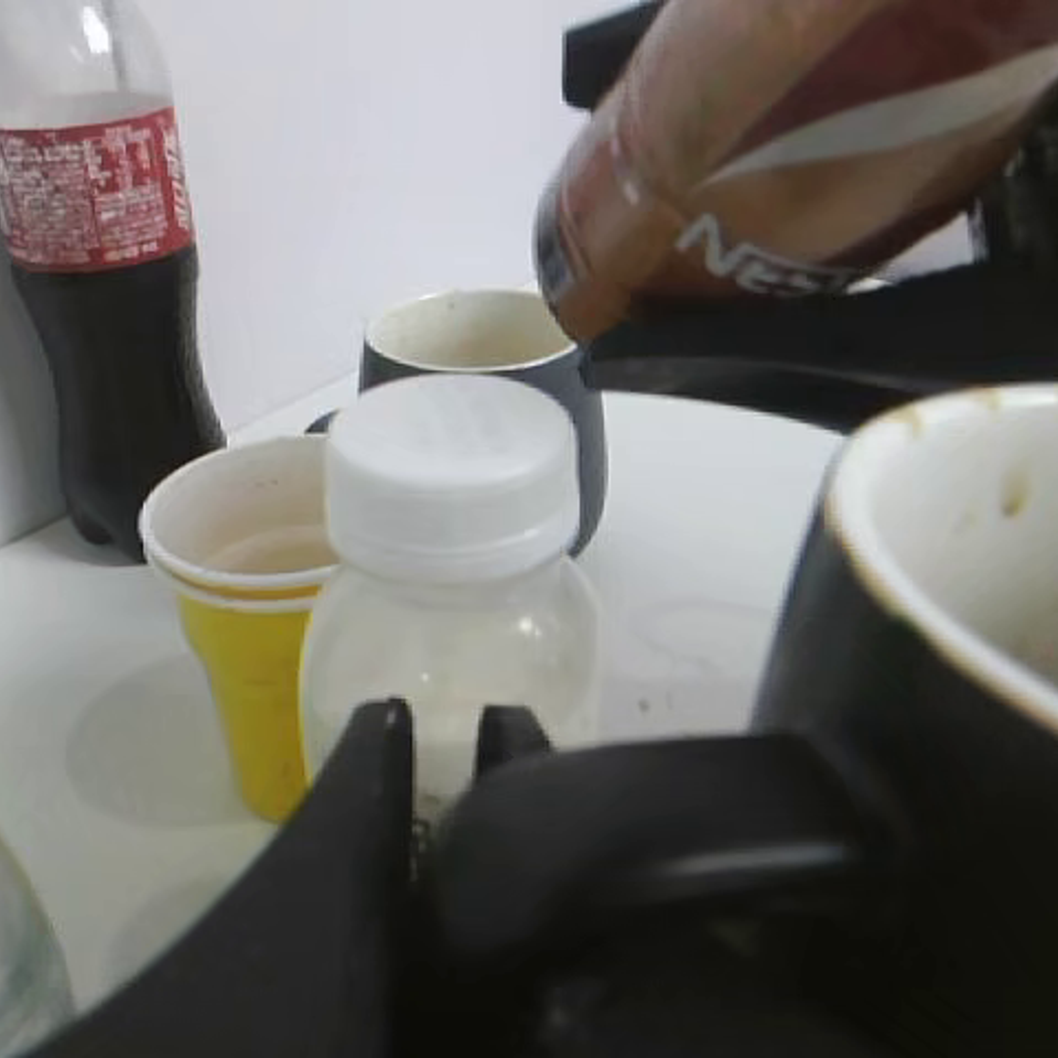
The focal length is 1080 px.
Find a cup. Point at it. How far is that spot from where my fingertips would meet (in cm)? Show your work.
Where the fingertips would meet: at (443, 812), depth ≈ 12.0 cm
Cup: at (234, 523), depth ≈ 28.6 cm
Forward = object depth − fingertip depth = 28.6 − 12.0 = 16.6 cm
Right of the fingertips ≈ -5.1 cm
Down from the fingertips ≈ -2.7 cm
Total distance = √(forward² + right² + down²) = √(16.6² + (-5.1)² + (-2.7)²) = 17.6 cm
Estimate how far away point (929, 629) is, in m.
0.065
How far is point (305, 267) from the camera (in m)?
0.499
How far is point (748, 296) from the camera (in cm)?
17.4
